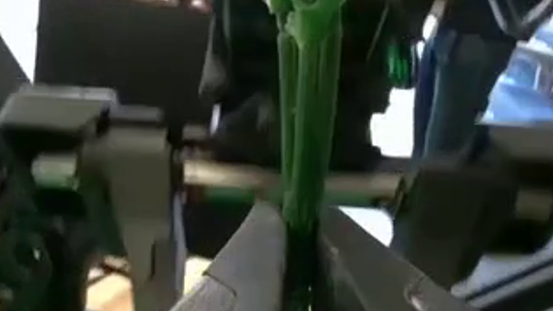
Q: How far away from the viewer does pixel [65, 32] sit in meters? Format: JSON
A: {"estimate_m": 1.476}
Q: Which of pixel [57, 115] and pixel [288, 53] is the camera farther from? Format: JSON
A: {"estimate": "pixel [57, 115]"}
Q: How far does pixel [288, 53] sit from pixel [127, 159] in meters? Format: JSON
A: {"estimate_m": 0.092}
Q: Say the depth of pixel [438, 176]. Use meters. Format: JSON
A: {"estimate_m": 0.176}
